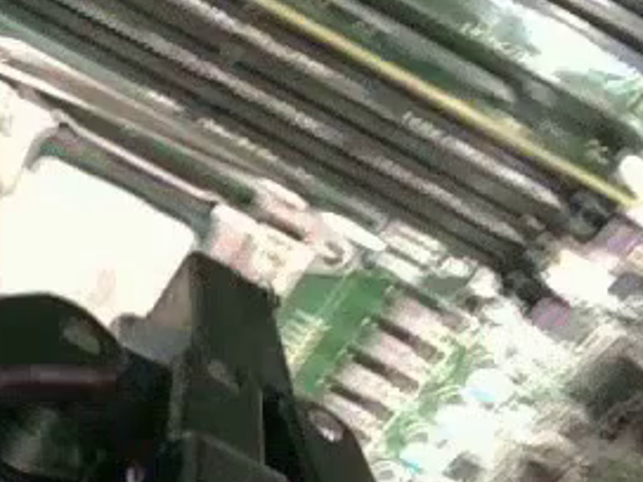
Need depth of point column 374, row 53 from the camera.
17.8 centimetres
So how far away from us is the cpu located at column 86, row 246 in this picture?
19.6 centimetres
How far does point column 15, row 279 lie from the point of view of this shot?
20.1 centimetres
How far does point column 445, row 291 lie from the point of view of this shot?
20.3 centimetres
